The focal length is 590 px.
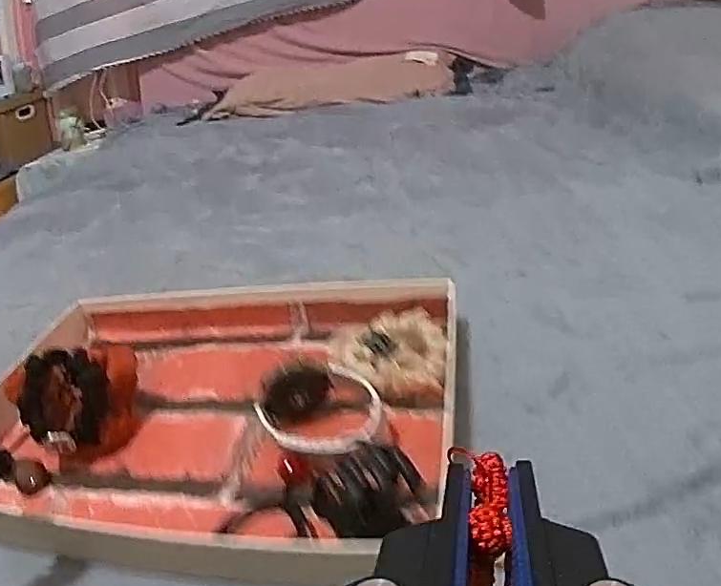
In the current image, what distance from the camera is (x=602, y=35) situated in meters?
1.33

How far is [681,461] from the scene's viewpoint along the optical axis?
10.46 inches

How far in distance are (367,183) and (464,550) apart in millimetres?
723

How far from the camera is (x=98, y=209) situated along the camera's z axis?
0.90 metres

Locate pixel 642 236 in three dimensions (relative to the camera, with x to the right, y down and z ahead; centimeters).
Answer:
(27.2, -5.9, 52.9)

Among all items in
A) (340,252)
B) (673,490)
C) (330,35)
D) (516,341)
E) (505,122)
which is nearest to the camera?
(673,490)

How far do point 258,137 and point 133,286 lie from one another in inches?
26.70

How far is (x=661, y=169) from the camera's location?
0.69m

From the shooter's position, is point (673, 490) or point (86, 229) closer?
point (673, 490)

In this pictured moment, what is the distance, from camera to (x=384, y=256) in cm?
56.4

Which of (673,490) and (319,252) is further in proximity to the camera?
(319,252)

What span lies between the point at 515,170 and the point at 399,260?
0.31 meters

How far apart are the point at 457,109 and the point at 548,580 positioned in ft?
4.07

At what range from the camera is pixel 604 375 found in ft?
1.15

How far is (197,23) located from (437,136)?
3.763ft

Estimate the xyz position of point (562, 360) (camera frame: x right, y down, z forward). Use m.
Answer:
(0.133, 0.044, 0.373)

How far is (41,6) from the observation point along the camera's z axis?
1744 mm

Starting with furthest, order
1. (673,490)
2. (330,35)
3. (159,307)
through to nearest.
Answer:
1. (330,35)
2. (159,307)
3. (673,490)

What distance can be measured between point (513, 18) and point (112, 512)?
1.71m

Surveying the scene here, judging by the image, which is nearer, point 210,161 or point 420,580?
point 420,580

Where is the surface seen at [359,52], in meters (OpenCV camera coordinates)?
(-0.027, -0.734, 1.704)

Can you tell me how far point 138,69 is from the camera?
6.018 feet

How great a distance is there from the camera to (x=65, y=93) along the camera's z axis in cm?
198.0
